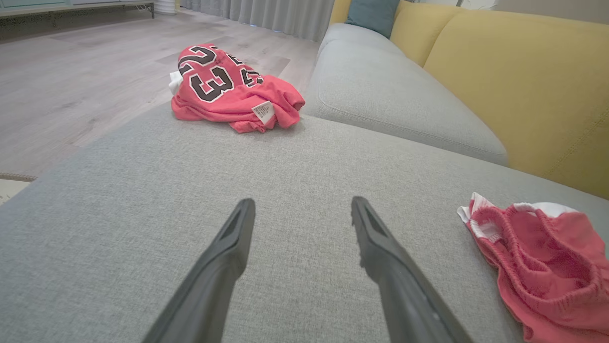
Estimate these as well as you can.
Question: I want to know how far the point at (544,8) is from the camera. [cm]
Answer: 109.1 centimetres

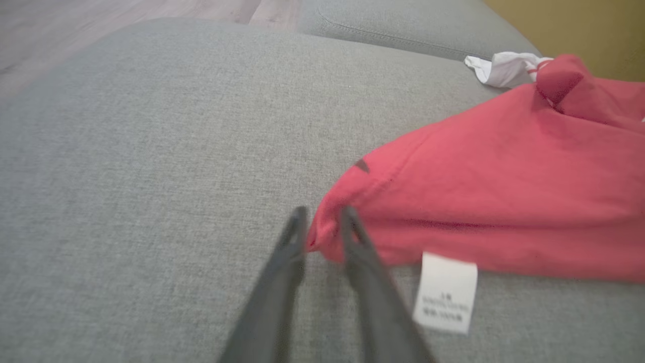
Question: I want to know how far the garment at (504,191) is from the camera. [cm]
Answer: 12.3 centimetres

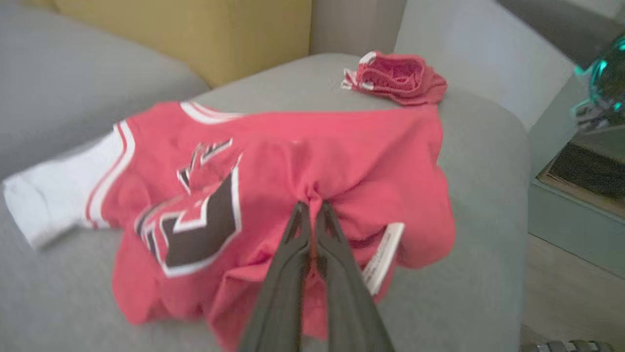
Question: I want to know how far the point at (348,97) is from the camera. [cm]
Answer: 39.0 centimetres

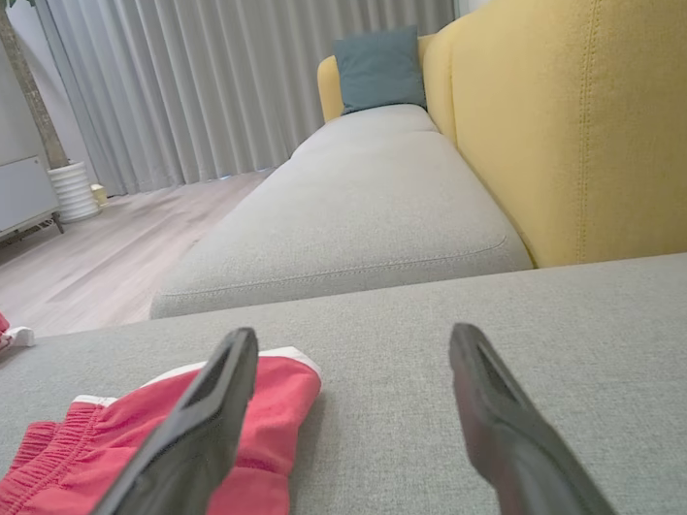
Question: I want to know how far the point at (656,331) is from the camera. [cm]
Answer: 30.5 centimetres

